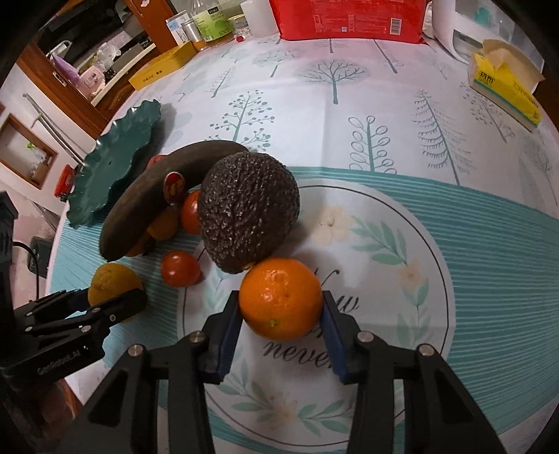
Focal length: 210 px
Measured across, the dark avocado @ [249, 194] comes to 2 in.
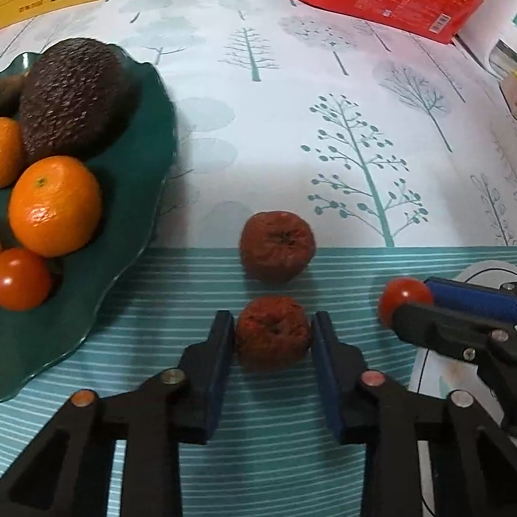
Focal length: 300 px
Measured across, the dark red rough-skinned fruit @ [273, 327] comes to 1 in.
